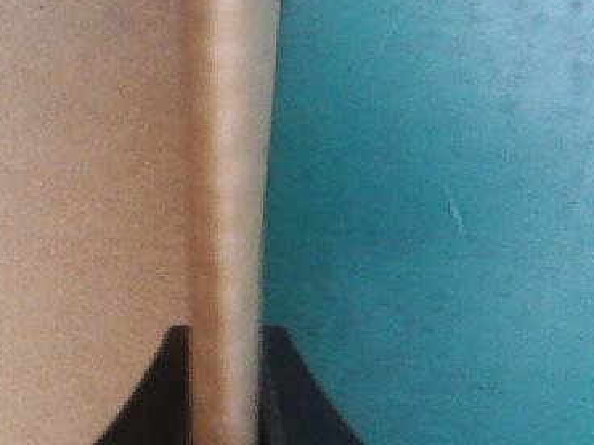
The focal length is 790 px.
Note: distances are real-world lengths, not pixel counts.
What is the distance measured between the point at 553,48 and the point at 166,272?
88mm

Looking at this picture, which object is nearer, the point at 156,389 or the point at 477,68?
the point at 156,389

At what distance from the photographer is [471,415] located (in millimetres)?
175

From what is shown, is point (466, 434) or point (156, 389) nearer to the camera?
point (156, 389)

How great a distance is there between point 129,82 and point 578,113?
85 millimetres

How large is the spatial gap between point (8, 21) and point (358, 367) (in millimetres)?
102

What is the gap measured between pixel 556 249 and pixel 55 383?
112 mm

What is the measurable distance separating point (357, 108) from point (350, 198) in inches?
0.73

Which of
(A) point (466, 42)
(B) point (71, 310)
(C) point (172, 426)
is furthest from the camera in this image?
(B) point (71, 310)

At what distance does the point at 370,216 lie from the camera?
16.3 centimetres

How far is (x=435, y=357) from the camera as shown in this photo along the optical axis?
171 millimetres

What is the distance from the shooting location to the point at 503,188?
15.8 centimetres

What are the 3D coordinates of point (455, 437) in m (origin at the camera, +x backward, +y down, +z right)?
(-0.177, 0.046, 0.033)

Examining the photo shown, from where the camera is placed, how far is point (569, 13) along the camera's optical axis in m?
0.146

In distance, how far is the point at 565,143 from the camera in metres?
0.154

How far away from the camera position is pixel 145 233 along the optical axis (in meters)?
0.166

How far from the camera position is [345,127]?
15.7 cm

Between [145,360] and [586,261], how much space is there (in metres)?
0.094

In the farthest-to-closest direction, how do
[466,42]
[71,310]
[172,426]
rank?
[71,310], [466,42], [172,426]

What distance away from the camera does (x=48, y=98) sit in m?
0.158

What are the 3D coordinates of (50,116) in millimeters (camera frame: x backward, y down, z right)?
(-159, -22, -51)

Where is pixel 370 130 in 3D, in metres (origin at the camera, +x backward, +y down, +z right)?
(-0.157, -0.018, 0.014)
